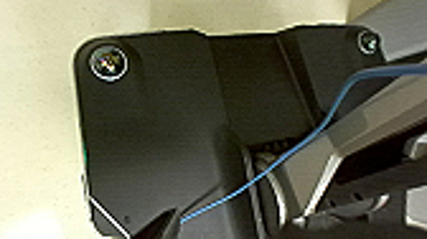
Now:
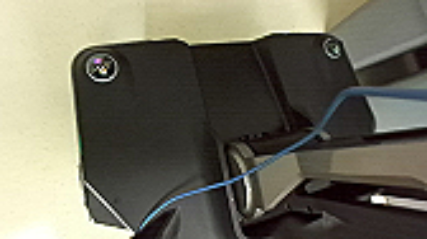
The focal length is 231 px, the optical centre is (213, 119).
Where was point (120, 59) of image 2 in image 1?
[130, 53]
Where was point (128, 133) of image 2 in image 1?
[139, 139]
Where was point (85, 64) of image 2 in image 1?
[89, 59]
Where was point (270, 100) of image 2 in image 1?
[296, 100]
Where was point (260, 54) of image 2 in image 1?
[285, 48]
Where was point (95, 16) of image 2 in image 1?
[98, 0]
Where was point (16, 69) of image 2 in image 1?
[12, 59]
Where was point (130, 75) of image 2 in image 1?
[141, 70]
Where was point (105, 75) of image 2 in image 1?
[113, 71]
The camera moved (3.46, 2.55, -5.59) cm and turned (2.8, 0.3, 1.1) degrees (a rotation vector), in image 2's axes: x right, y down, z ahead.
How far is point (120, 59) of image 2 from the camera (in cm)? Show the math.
Same point in image 1: (130, 53)
Lens distortion: small
With the camera's turn undone = (130, 53) rotated by (-2.8, -0.3, -1.1) degrees = (129, 67)
Parallax in x = 129 - 120 = 9 px, too small to triangulate
Depth by eye ≈ 42.8 cm
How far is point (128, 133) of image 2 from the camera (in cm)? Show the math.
Same point in image 1: (139, 139)
Lens distortion: small
With the camera's turn undone = (139, 139) rotated by (-2.8, -0.3, -1.1) degrees = (138, 152)
Parallax in y = 152 - 133 = 19 px
Pixels from centre = 152 - 119 = 33 px
Depth = (focal length · move down - pixels from centre · move ahead) / parallax = (231 · 2.55 - 33 · (-5.59)) / 19 = (589.05 - (-184.47)) / 19 = 773.52 / 19 = 40.7 cm
